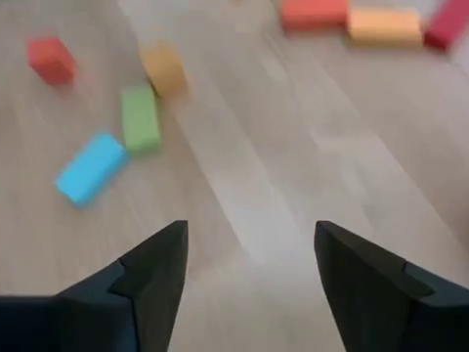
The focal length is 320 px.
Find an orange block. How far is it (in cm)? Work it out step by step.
Position in the image: (51, 62)
Opposite edges: (36, 71), (65, 49)
Size in the image = √((65 − 36)² + (71 − 49)²) = 36 px
True size ≈ 3.5 cm
Distance = focal length × true size / size in the image = 320 × 3.5 / 36 = 31.1 cm
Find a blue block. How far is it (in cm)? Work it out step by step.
Position in the image: (99, 160)
Opposite edges: (67, 195), (117, 141)
Size in the image = √((117 − 67)² + (195 − 141)²) = 74 px
True size ≈ 5.9 cm
Distance = focal length × true size / size in the image = 320 × 5.9 / 74 = 25.5 cm
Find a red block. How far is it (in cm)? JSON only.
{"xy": [450, 27], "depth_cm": 26.9}
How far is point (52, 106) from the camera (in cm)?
31.1
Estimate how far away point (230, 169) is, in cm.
26.3
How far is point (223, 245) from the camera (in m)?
0.242
